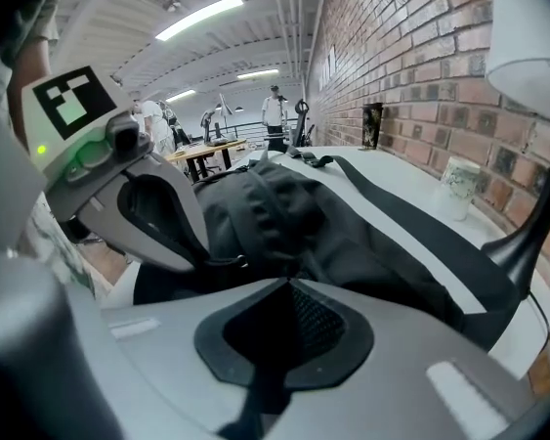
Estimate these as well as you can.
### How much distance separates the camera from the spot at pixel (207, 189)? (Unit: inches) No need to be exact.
9 in or so.

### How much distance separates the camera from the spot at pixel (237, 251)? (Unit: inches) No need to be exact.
5 in or so.

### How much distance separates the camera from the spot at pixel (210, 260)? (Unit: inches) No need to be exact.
5 in or so.

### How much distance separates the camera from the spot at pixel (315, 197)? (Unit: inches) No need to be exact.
7 in or so.

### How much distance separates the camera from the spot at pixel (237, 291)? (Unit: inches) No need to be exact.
3 in or so.

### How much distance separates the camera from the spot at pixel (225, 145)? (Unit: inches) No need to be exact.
46 in or so.

